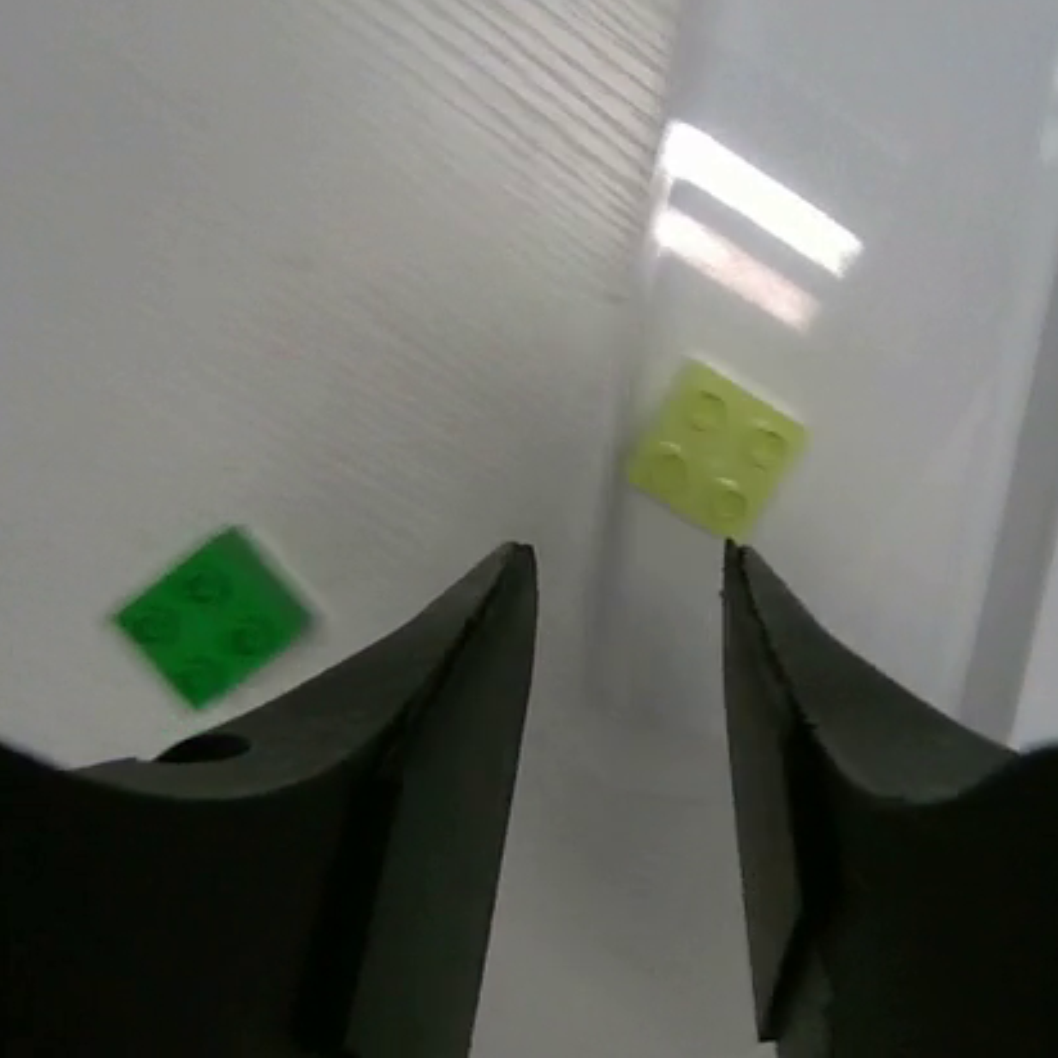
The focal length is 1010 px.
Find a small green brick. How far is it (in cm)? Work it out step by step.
Position in the image: (216, 615)
Edges: (155, 666), (274, 572)
Span in the image = sqrt((274 - 155)^2 + (666 - 572)^2) = 152 px
Real span: about 3.8 cm
Distance from the camera = focal length * real span / span in the image = 1010 * 3.8 / 152 = 25.2 cm
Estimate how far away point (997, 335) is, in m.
0.24
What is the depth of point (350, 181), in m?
0.23
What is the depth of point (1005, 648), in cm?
25.6
